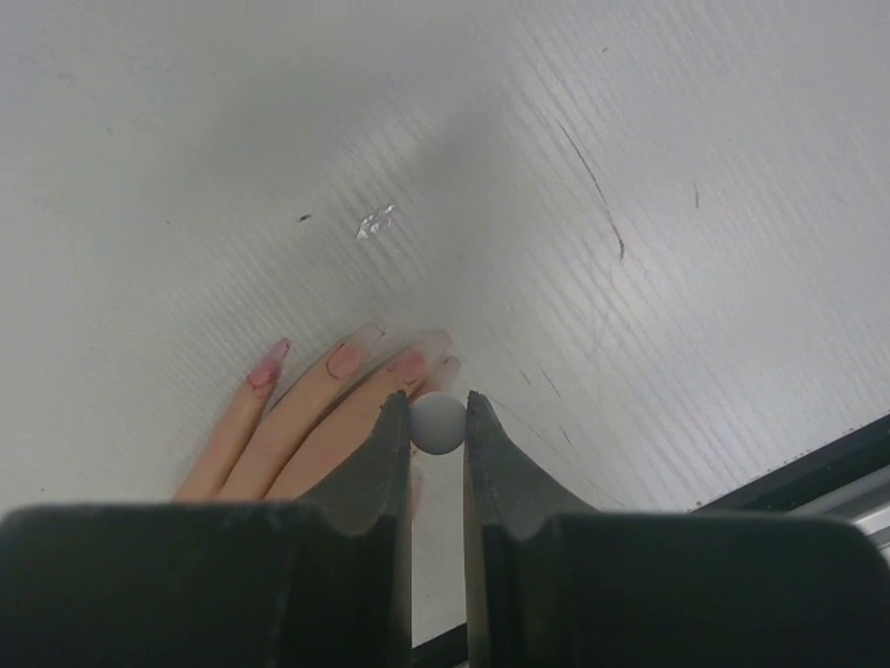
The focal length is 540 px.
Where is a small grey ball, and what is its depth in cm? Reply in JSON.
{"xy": [437, 414], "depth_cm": 13.5}
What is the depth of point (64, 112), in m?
0.175
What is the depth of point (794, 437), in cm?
20.3
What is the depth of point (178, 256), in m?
0.190
